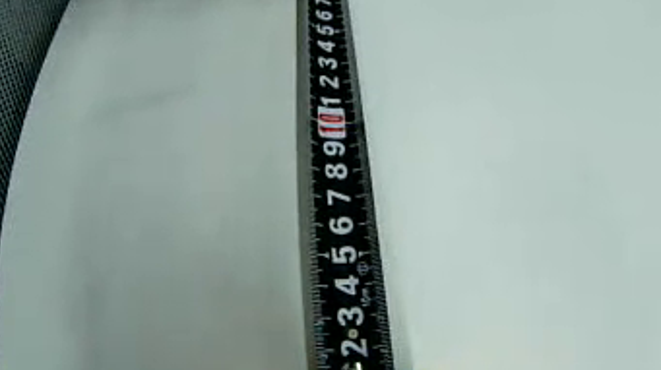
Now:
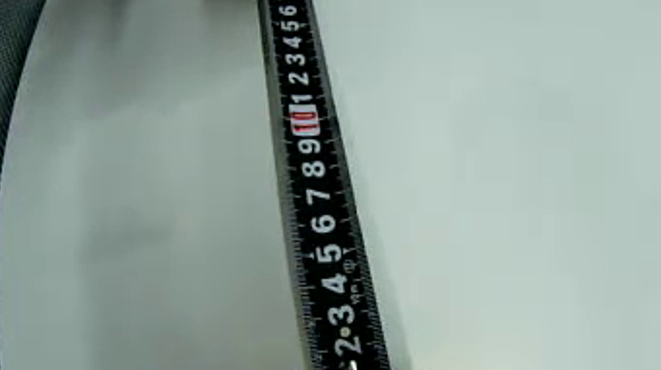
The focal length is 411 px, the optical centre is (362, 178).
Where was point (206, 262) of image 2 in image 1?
[227, 114]
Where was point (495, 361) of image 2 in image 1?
[477, 215]
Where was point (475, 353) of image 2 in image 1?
[459, 205]
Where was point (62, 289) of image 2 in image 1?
[86, 143]
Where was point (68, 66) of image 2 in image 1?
out of view
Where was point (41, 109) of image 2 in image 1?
[92, 10]
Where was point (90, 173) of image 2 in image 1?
[132, 52]
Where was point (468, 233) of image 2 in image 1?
[456, 107]
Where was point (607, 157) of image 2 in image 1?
[581, 72]
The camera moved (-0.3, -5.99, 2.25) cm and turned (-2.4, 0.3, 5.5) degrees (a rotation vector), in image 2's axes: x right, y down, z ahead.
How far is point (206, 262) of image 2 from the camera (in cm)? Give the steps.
In image 1: (227, 114)
Lens distortion: too large to triangulate
Depth ≈ 14.3 cm
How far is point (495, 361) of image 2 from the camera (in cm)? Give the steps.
In image 1: (477, 215)
Lens distortion: too large to triangulate
Depth ≈ 12.7 cm
